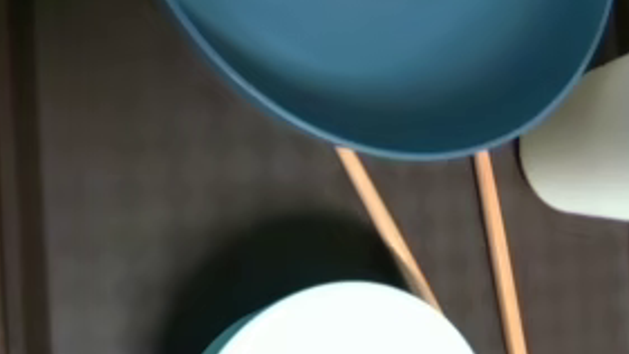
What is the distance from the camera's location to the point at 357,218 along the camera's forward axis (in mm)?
294

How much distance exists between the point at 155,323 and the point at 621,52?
0.255 m

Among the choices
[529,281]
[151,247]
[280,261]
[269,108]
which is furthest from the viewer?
[529,281]

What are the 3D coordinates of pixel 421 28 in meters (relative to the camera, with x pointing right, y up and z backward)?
(0.043, 0.061, -0.308)

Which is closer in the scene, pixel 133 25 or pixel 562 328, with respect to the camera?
pixel 133 25

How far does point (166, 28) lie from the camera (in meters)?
0.265

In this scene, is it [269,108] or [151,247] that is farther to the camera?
[151,247]

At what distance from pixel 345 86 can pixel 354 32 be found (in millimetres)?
24

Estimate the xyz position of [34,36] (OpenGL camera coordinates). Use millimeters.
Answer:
(-96, 48, -244)

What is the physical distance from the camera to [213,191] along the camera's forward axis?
26.8cm

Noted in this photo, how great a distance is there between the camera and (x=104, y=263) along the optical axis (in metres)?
0.248

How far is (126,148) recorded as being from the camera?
25.4cm

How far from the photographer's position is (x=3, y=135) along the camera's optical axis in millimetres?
236

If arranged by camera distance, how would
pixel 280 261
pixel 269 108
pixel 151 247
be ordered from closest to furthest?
pixel 269 108 → pixel 151 247 → pixel 280 261

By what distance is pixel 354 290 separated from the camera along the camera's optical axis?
240 mm

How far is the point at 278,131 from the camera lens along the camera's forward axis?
0.926 ft

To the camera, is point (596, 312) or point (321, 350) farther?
point (596, 312)

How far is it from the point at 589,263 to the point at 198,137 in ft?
0.644

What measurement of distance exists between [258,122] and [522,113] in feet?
0.316

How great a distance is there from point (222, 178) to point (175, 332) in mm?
59

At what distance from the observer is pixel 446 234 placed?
1.027 ft

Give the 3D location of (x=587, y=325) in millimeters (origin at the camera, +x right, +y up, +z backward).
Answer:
(126, -69, -344)

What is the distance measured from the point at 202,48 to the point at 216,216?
0.240 ft
